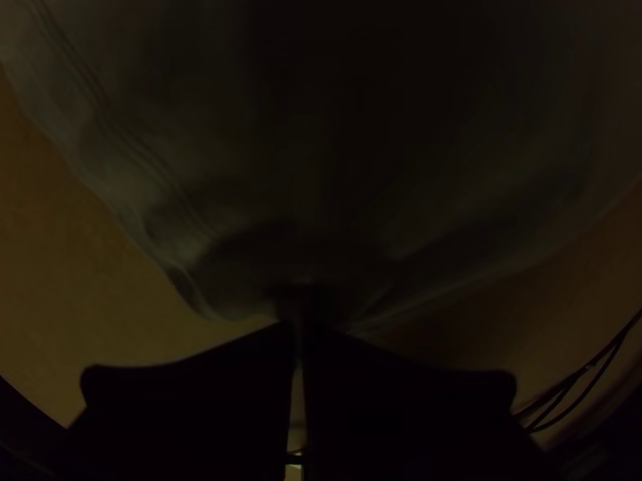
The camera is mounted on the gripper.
1. Pixel (390, 99): less than 1.5 inches from camera? Answer yes or no.
no
2. how far away is pixel (275, 39) from the camera in this shot
Give it in inches. Just the number.
2.4
3. Which is the more distant of pixel (420, 328) and pixel (315, 82)?
pixel (420, 328)
4. Can you tell how far pixel (522, 216) is from the camera, in inches? Just the number.
3.7
5. Checking: how far is pixel (522, 216) from pixel (315, 82), in inches? Just the number.
3.3
6. Give the depth of pixel (153, 207) relative to the camera. Give it in inches. Just the number.
3.1
7. Along the viewing direction, how far away is pixel (530, 120), in inches? Just the number.
3.1
